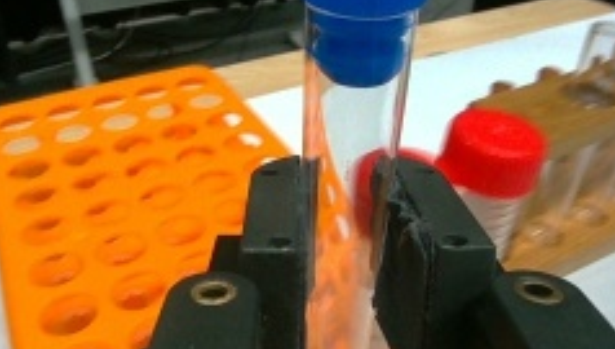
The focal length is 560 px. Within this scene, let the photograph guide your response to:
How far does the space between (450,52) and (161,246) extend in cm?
33.4

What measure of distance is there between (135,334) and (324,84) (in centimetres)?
13.1

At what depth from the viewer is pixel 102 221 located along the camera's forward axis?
0.21m

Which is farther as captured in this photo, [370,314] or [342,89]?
[370,314]

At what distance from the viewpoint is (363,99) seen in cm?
6.6

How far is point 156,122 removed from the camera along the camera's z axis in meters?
0.27

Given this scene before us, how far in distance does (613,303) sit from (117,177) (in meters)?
0.22

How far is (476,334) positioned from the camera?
0.246 ft

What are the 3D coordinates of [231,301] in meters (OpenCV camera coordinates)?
(-0.009, 0.016, 0.069)

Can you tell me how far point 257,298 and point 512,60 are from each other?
429 millimetres

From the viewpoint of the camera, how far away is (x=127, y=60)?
188.1 cm

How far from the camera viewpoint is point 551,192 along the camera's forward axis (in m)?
0.24

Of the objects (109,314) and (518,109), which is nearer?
(109,314)

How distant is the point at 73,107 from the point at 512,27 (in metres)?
0.43

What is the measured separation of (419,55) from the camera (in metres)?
0.50

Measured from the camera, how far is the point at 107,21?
6.721ft

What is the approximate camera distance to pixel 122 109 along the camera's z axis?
0.28 metres

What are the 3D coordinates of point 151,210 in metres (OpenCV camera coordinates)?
(-0.061, 0.014, 0.217)

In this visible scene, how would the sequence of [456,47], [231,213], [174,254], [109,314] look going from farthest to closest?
[456,47] > [231,213] > [174,254] > [109,314]

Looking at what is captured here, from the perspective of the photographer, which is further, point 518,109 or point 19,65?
point 19,65

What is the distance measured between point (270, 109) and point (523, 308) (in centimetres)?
32.1

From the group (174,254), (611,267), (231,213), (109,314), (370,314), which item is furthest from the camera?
(611,267)

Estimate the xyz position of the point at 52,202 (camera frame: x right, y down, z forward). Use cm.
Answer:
(-10.1, 1.1, 22.0)
